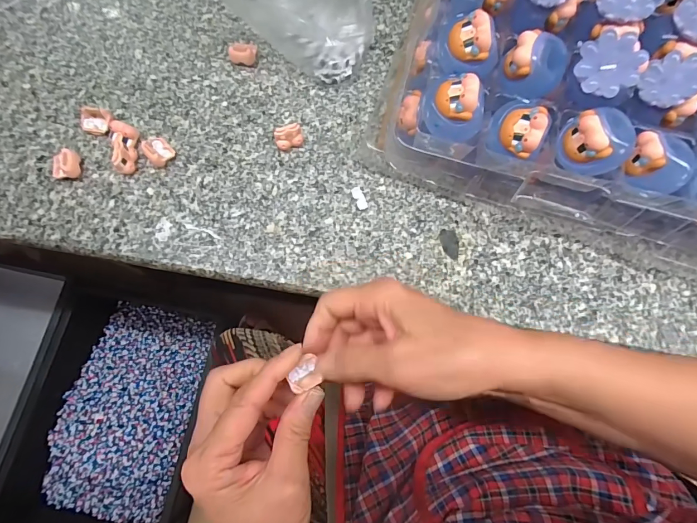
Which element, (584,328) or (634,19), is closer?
(634,19)

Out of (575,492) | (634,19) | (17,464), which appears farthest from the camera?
(17,464)

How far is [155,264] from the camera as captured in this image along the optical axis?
0.975 feet

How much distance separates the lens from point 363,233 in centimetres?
30.7

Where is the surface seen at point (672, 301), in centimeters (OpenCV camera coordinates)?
(26.5, 3.3, 30.1)

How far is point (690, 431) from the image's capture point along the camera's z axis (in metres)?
0.196

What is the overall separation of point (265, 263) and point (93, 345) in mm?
894

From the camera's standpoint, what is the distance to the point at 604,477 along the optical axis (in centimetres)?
29.3

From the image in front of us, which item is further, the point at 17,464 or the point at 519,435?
the point at 17,464

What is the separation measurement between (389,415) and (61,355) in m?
0.837

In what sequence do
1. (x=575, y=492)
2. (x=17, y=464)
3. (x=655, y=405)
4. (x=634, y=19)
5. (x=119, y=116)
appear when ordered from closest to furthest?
(x=655, y=405), (x=634, y=19), (x=575, y=492), (x=119, y=116), (x=17, y=464)

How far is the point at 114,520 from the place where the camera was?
0.836 meters

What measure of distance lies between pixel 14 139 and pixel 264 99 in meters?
0.218

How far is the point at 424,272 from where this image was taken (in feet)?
0.984

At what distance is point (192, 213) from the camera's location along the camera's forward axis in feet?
1.008

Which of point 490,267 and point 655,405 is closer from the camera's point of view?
point 655,405

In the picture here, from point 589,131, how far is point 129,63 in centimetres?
38.5

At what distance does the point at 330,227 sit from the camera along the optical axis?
308mm

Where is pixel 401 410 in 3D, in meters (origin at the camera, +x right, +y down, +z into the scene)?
(0.061, 0.171, 0.422)

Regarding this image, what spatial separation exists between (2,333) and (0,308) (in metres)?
0.072

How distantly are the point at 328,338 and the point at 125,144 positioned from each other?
9.38 inches

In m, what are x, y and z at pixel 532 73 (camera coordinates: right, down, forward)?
(0.121, -0.124, 0.242)

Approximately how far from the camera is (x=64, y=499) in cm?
85.0
